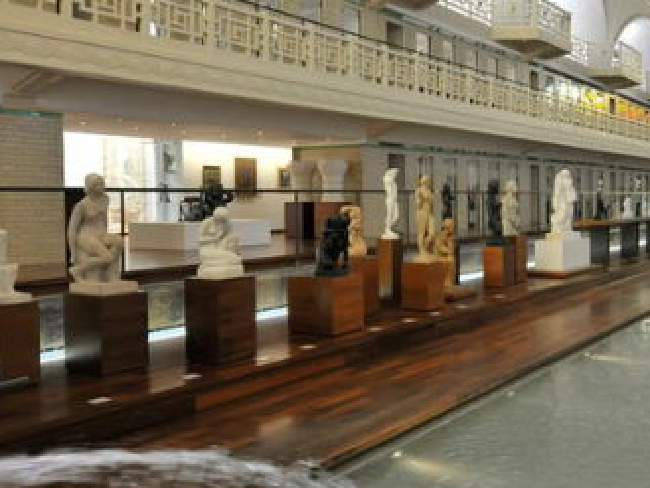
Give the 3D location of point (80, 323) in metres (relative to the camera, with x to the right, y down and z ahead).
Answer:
(-2.03, 0.67, 6.88)

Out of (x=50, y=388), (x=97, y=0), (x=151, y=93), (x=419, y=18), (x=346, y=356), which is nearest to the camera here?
(x=50, y=388)

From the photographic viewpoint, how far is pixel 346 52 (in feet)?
43.5

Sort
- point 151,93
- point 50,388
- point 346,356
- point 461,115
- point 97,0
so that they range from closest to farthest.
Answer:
point 50,388, point 346,356, point 97,0, point 151,93, point 461,115

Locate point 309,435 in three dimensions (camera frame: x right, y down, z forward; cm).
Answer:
(-9, 136, 554)

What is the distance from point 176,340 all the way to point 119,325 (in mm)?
1810

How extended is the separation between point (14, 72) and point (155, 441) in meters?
5.67

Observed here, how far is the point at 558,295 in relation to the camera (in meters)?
12.3

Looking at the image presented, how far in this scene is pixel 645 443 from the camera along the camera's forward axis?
5.24 meters

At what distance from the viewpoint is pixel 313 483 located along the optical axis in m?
4.74

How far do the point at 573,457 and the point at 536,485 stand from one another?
1.94ft

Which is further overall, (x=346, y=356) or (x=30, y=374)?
(x=346, y=356)

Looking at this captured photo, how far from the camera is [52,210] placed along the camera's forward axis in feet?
40.0

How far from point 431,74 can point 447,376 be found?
33.3 feet

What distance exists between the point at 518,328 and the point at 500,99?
9.51 m

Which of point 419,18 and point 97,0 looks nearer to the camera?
point 97,0

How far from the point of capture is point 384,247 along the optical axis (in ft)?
35.7

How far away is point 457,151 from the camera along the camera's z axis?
20712 millimetres

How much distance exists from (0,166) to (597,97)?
24.6m

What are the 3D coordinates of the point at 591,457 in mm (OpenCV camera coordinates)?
(1814, 1448, 5034)

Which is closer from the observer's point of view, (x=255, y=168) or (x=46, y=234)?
(x=46, y=234)

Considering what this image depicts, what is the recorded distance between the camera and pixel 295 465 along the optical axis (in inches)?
195

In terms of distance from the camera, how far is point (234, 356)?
7.31 metres
